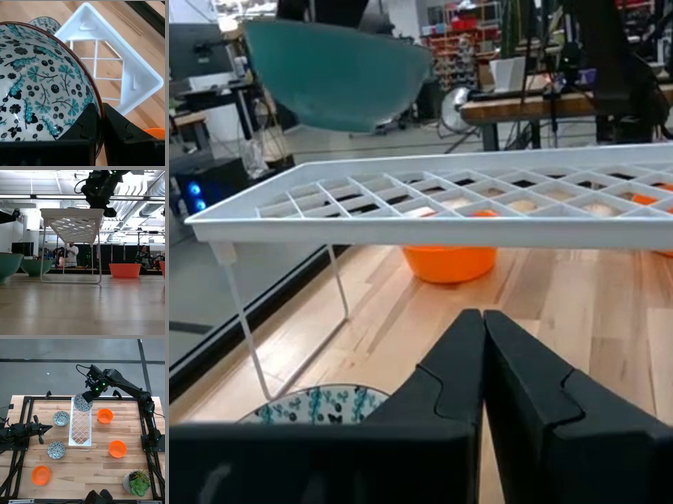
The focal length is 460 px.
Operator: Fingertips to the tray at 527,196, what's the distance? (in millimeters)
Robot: 160
